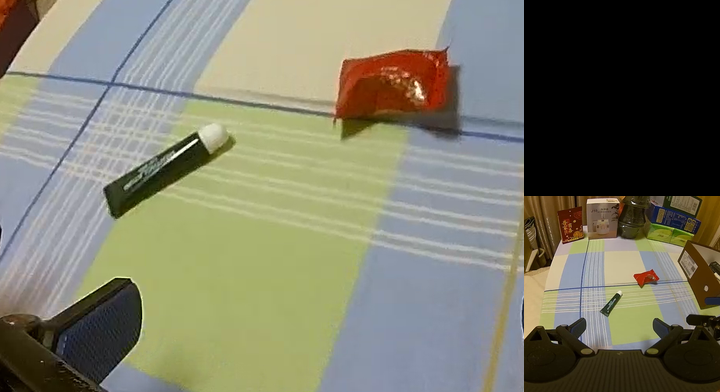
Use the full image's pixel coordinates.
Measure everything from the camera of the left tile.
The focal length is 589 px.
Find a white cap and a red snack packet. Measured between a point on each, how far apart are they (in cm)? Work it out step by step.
White cap: at (213, 137), depth: about 33.1 cm
Red snack packet: at (393, 93), depth: about 30.8 cm
Difference across the image: about 10.3 cm
Depth difference = 33.1 - 30.8 = 2.3 cm
Total distance = sqrt(difference across the image^2 + depth difference^2) = sqrt(10.3^2 + 2.3^2) = 10.6 cm
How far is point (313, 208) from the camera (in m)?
0.300
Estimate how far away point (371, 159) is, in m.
0.312
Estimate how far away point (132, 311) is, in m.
0.116
